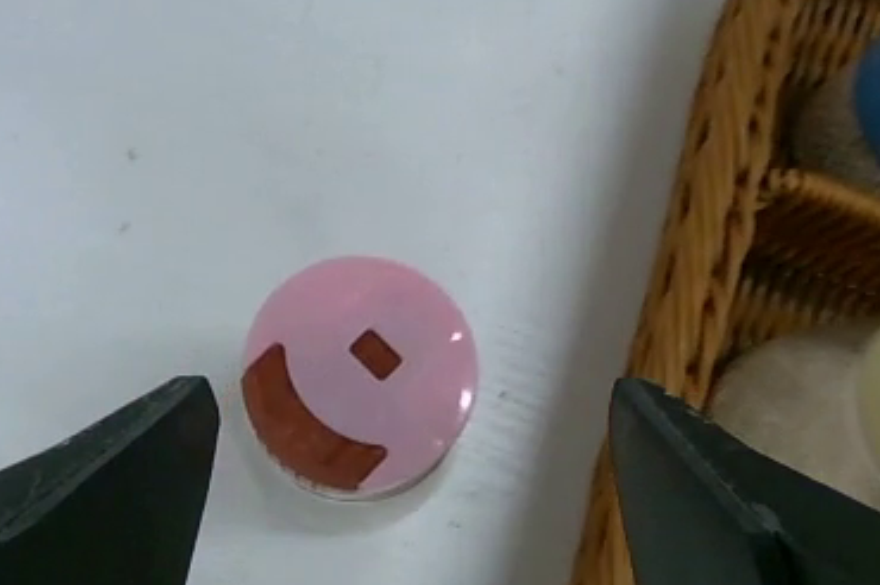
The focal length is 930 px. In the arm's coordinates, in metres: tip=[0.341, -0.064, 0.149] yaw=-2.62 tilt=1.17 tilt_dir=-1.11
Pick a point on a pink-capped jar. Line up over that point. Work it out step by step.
Pink-capped jar: pixel (357, 374)
Spot straight below the gripper: (390, 427)
Offset right in the image ≈ -0.007 m
Offset up in the image ≈ 0.011 m
Image right, in the arm's axes = (cos(yaw), sin(yaw)) = (cos(-2.62), sin(-2.62)) = (-0.867, -0.498)
Image up, in the arm's axes = (-sin(yaw), cos(yaw)) = (0.498, -0.867)
Move = offset right * image right + offset up * image up = -0.007 * (-0.867, -0.498) + 0.011 * (0.498, -0.867) = (0.012, -0.006) m
New position = tip + move = (0.341, -0.064) + (0.012, -0.006) = (0.353, -0.070) m
Length of the move = sqrt(0.012^2 + (-0.006)^2) = 0.013 m
Lined up to begin with (within 0.02 m)? 0.013 < 0.02, so yes
